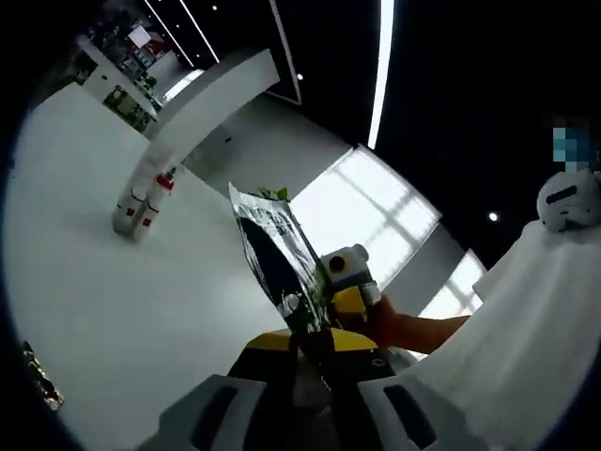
Estimate how far from the lens the surface at x=331, y=183 is.

273 cm

closer one? the surface at x=395, y=186 / the foil sachet @ x=279, y=272

the foil sachet @ x=279, y=272

What distance separates the surface at x=229, y=248 from the camera?

73 cm

Is the surface at x=171, y=246 more than 60 cm from where the picture was taken?

no

Given the surface at x=170, y=248 and the surface at x=454, y=258, return the one farther from the camera.

the surface at x=454, y=258

Estimate how far from the lens the surface at x=193, y=118 is.

196 cm

